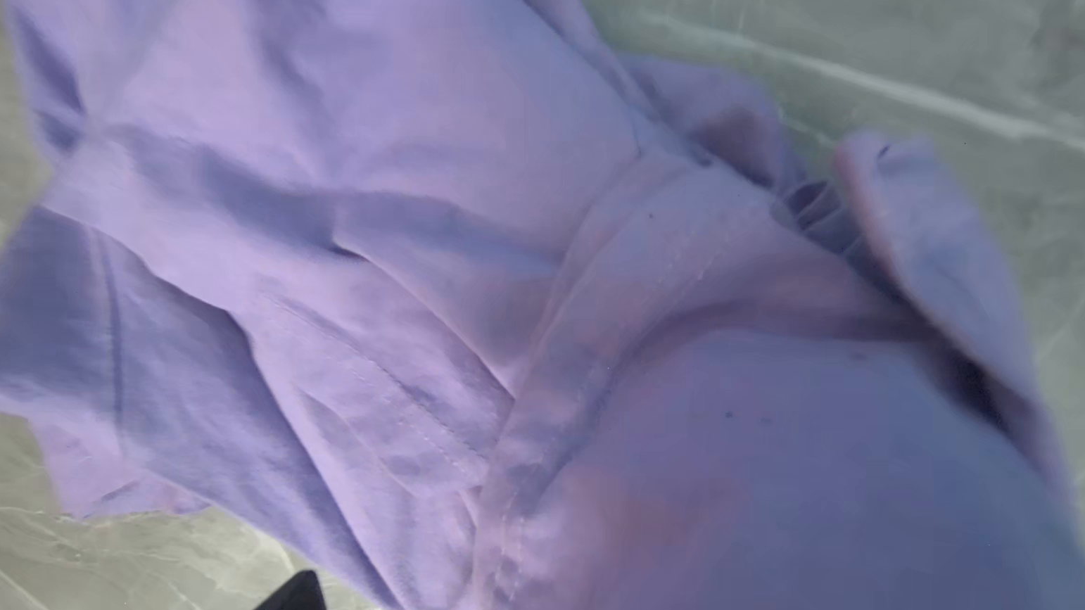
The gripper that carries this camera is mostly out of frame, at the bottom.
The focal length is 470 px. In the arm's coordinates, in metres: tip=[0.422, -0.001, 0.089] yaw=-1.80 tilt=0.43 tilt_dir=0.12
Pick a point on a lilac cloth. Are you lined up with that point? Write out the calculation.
Lilac cloth: at (402, 289)
Where the gripper would land: (586, 461)
Offset right in the picture ~ -0.055 m
Offset up in the picture ~ 0.057 m
Picture right, in the arm's axes = (cos(yaw), sin(yaw)) = (cos(-1.80), sin(-1.80)) = (-0.227, -0.974)
Picture up, in the arm's axes = (-sin(yaw), cos(yaw)) = (0.974, -0.227)
Move = offset right * picture right + offset up * picture up = -0.055 * (-0.227, -0.974) + 0.057 * (0.974, -0.227) = (0.068, 0.041) m
Target = tip + move = (0.422, -0.001) + (0.068, 0.041) = (0.490, 0.040) m
Length of the move = sqrt(0.068**2 + 0.041**2) = 0.079 m
Lined up (within 0.02 m)? 0.079 >= 0.02, so no
